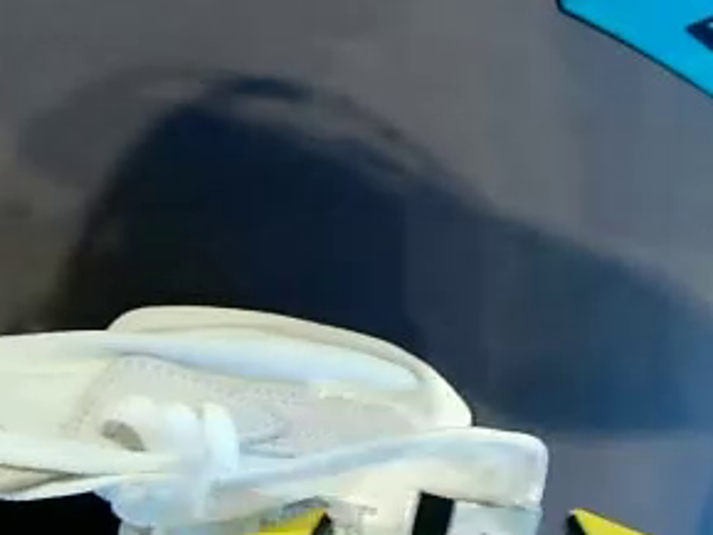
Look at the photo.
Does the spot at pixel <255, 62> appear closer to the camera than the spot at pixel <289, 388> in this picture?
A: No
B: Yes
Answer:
A: No
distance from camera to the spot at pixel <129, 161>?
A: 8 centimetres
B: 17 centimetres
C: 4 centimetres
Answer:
B: 17 centimetres
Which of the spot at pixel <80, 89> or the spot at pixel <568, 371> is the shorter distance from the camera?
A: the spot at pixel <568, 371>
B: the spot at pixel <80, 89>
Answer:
B: the spot at pixel <80, 89>
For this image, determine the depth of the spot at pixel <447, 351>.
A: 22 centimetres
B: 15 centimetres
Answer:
A: 22 centimetres
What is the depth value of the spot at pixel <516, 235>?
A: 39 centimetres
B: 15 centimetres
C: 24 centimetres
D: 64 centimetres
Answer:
C: 24 centimetres
